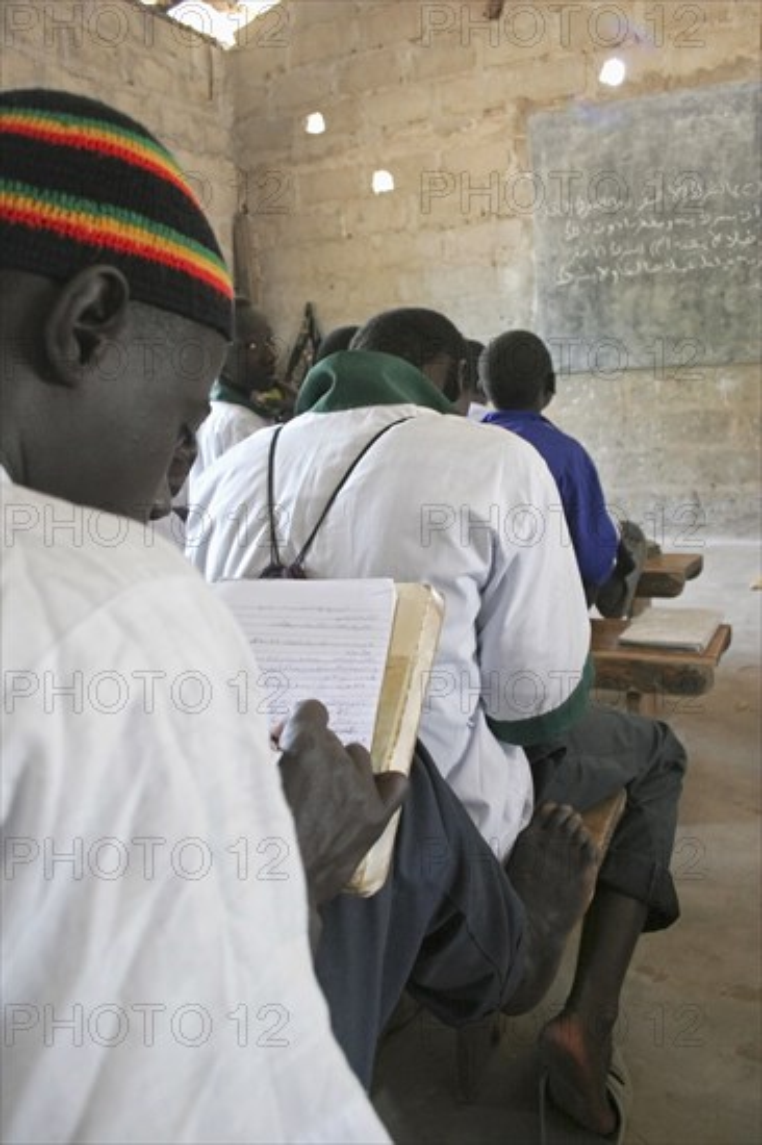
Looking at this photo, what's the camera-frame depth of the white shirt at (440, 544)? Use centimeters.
158.9 centimeters.
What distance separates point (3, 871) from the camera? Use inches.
33.8 inches.
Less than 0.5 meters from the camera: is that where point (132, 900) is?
Nope.
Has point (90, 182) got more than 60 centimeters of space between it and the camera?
Yep.
